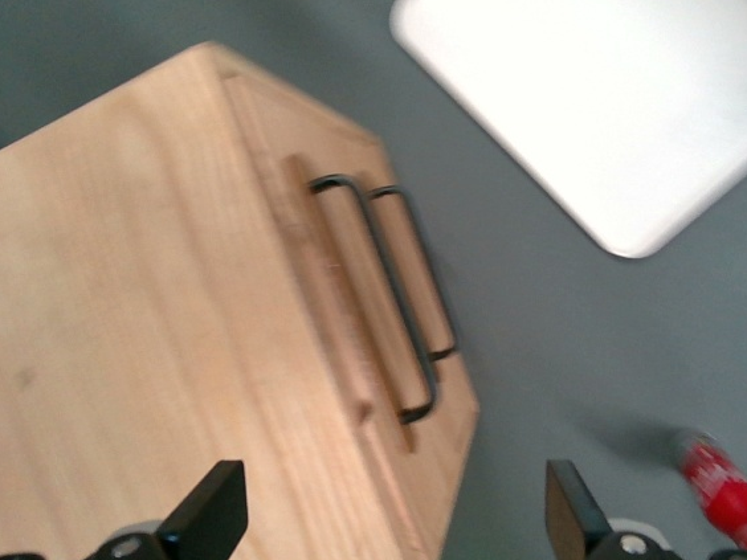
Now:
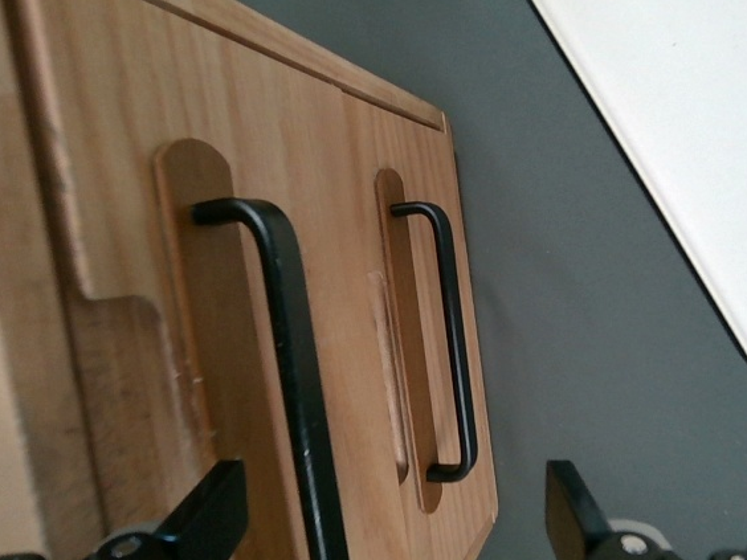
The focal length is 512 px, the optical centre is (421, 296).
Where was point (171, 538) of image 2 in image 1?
on the gripper
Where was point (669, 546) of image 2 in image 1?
[592, 392]
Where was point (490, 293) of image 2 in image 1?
[437, 254]
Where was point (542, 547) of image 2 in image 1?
[512, 424]
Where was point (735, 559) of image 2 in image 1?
on the gripper
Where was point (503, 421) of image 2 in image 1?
[466, 342]
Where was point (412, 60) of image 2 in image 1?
[348, 106]
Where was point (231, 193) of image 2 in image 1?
[318, 183]
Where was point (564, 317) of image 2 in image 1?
[490, 257]
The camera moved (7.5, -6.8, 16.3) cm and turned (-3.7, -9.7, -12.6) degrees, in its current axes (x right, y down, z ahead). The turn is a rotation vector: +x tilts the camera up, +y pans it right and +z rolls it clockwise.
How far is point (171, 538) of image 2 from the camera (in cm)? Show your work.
Same point in image 1: it moves with the camera, so can't triangulate
Estimated depth: about 10.7 cm
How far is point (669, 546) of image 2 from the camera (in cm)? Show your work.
Same point in image 1: (592, 392)
Lens distortion: small
With the camera's turn undone = (592, 392) rotated by (3.7, 9.7, 12.6) degrees = (668, 411)
Disparity in y = 411 - 546 = -135 px
Pixels from centre = 411 - 296 = 115 px
Depth = (focal length * move down - pixels from centre * move ahead) / disparity = (512 * (-6.8) - 115 * 16.3) / (-135) = (-3481.6 - 1874.5) / (-135) = -5356.1 / (-135) = 39.7 cm
